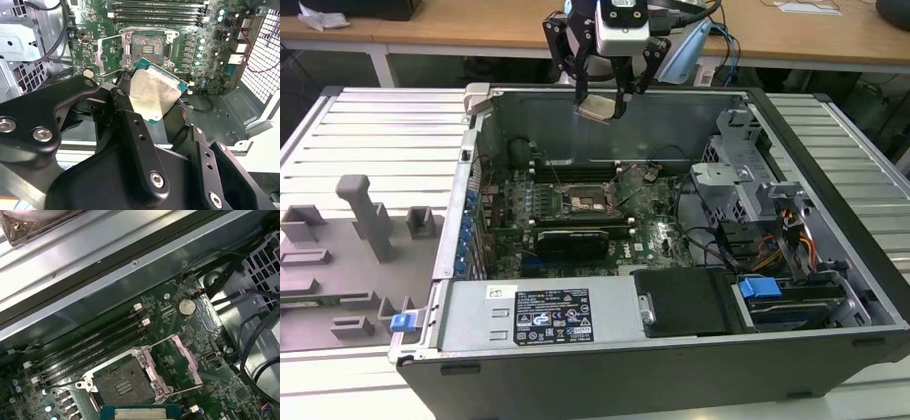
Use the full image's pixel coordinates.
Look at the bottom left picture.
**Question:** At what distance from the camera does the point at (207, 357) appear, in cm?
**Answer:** ~33.3 cm

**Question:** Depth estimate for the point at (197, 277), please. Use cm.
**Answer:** ~36.7 cm

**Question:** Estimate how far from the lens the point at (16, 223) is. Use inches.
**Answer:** ~14.5 in

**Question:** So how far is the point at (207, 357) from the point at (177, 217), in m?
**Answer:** ~0.191 m

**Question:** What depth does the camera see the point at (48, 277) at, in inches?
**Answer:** ~14.7 in

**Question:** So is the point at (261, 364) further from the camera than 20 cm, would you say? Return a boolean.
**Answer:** true

